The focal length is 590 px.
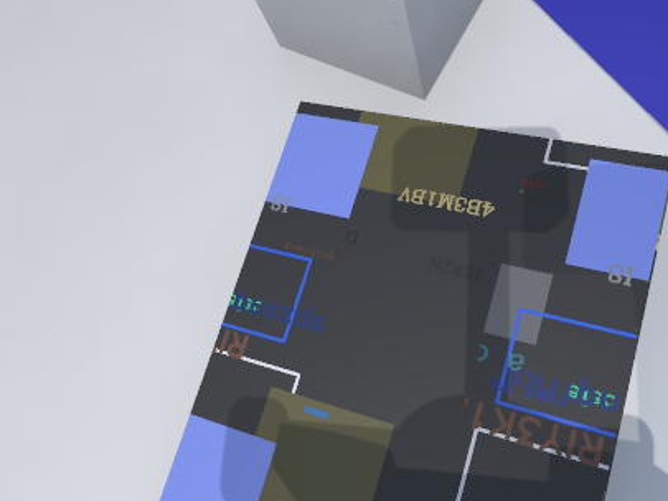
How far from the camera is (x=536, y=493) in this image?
7.88 inches

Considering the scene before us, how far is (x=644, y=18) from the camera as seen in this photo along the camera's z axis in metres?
1.296

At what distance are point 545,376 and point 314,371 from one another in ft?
0.295

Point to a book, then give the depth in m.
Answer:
(403, 409), 0.222 m

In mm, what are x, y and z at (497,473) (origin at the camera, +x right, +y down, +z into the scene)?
(59, 81, 206)

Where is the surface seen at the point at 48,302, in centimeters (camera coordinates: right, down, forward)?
(-14.4, 2.7, 30.1)

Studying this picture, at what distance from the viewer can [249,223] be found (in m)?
0.285

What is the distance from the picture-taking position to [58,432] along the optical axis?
0.276 meters

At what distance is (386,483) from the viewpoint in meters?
0.215

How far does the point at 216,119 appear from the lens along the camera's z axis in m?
0.311

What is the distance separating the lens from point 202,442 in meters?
0.239

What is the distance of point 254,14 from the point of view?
12.86 inches
